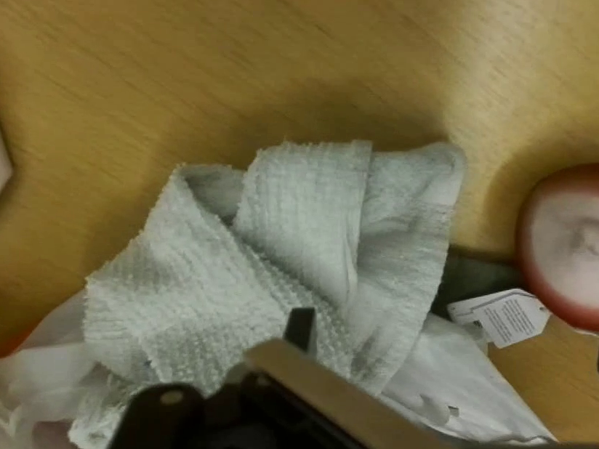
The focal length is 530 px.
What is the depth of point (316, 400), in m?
0.097
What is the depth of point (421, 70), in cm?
24.9
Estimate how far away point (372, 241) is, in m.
0.255
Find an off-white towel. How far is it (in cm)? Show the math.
Location: (314, 232)
Opposite edges: (84, 328), (447, 240)
Size in the image = sqrt((447 - 84)^2 + (328 - 240)^2) = 374 px
True size: about 17.4 cm
Distance = focal length * true size / size in the image = 530 * 17.4 / 374 = 24.7 cm
